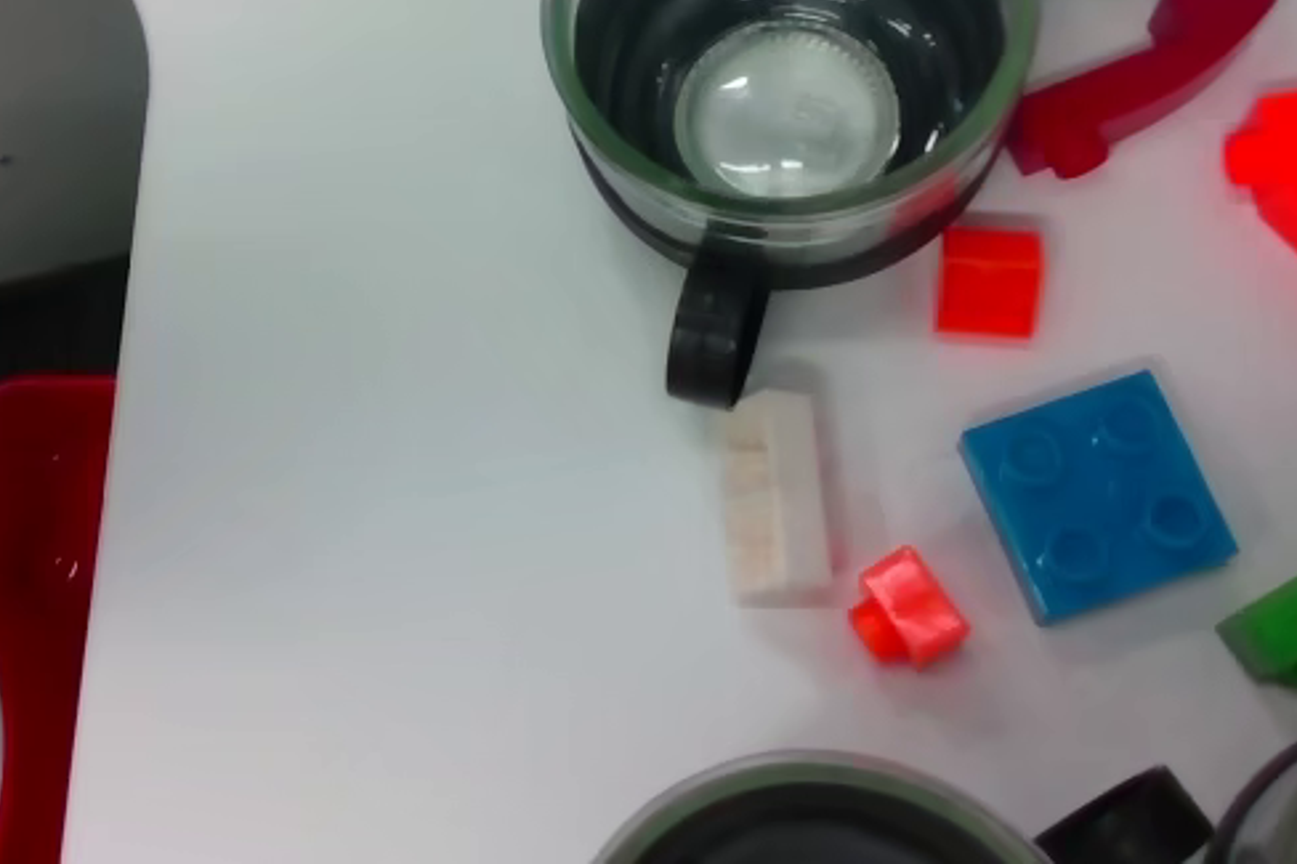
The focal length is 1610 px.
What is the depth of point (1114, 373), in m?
0.28
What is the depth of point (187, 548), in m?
0.29
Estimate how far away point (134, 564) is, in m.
0.29
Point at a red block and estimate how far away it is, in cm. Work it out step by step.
Position in the image: (904, 618)
Edges: (864, 643), (940, 588)
Apparent span = √((940 - 864)² + (643 - 588)²) = 94 px
Physical span ≈ 1.5 cm
Distance from the camera = focal length · physical span / apparent span = 1610 · 1.5 / 94 = 25.7 cm
